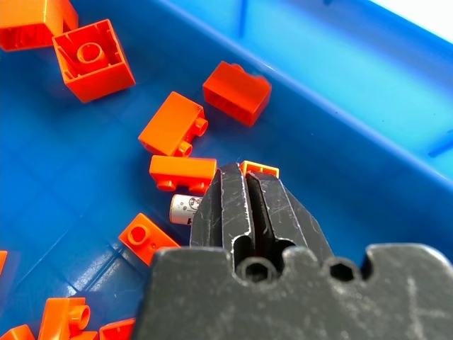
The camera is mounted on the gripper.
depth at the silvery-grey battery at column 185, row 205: 12.5 cm.
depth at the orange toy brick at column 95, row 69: 14.9 cm.
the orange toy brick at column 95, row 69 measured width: 3.3 cm.
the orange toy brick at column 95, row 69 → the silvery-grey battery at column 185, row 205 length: 9.1 cm.
